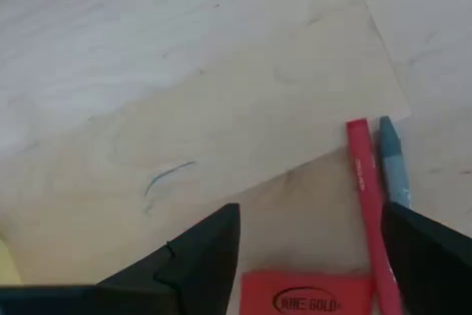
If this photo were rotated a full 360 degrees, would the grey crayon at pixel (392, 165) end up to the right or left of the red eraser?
right
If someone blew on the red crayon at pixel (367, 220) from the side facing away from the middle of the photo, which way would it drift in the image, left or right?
left
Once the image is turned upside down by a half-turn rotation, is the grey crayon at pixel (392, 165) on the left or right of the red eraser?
left
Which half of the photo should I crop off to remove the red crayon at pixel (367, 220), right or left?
right
